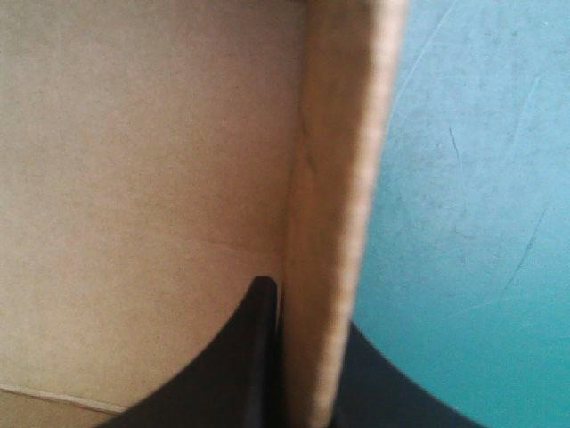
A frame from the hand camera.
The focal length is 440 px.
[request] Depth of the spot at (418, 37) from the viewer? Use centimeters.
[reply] 16.0 cm
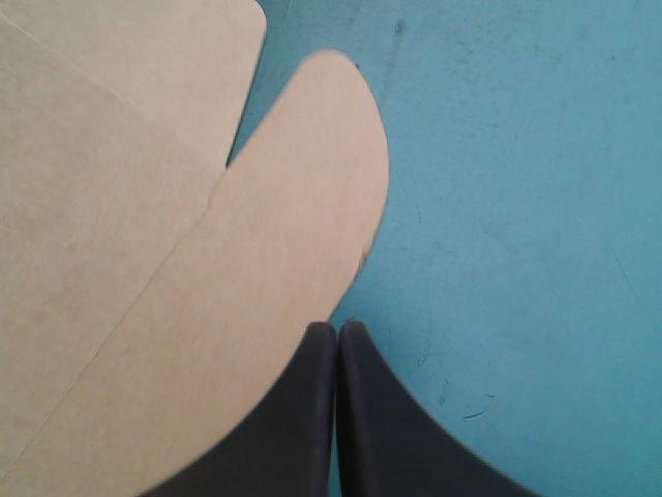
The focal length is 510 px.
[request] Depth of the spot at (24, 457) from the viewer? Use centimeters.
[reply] 28.1 cm
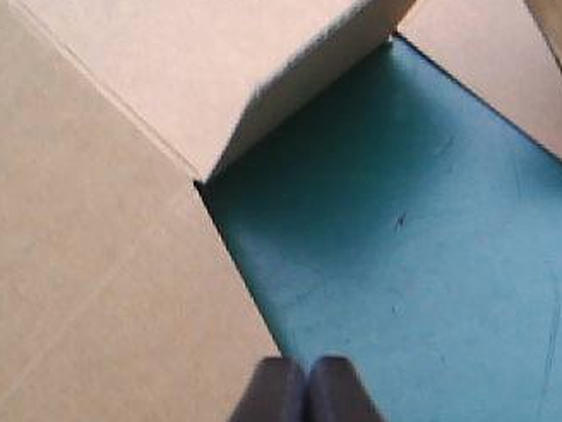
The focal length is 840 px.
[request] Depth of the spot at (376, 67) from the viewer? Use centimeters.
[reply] 32.3 cm
